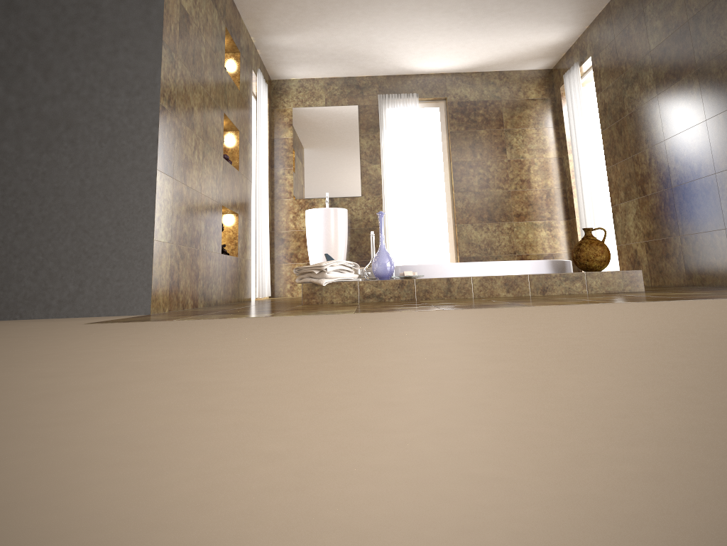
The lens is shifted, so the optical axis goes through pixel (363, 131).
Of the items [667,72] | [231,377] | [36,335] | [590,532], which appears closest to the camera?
[590,532]

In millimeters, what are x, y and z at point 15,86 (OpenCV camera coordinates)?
(-1846, -240, 3260)

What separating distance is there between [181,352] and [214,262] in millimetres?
3294

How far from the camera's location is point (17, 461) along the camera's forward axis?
1.32 feet

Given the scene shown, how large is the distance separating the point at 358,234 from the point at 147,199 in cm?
396

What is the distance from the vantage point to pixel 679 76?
14.4 ft

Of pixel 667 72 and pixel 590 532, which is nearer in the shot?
pixel 590 532

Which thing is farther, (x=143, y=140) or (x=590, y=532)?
(x=143, y=140)

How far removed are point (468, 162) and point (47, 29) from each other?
480cm

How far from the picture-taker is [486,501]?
0.30 meters

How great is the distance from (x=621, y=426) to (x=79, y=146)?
3.21 m

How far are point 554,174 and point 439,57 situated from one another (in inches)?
74.1

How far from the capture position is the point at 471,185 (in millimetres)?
6964

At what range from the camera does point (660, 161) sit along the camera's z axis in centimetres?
471

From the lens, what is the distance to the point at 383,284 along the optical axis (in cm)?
360

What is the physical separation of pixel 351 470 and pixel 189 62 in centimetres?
369

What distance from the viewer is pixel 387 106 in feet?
23.5

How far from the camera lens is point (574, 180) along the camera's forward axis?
22.2 feet

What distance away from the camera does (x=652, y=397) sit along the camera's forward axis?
529 mm

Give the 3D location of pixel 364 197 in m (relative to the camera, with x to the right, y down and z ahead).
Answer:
(0.01, 0.74, 6.94)

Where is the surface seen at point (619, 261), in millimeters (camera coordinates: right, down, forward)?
(2318, 1172, 5556)

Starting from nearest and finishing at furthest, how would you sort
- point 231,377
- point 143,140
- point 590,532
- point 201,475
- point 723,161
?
point 590,532
point 201,475
point 231,377
point 143,140
point 723,161

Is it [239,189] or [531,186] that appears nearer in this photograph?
[239,189]
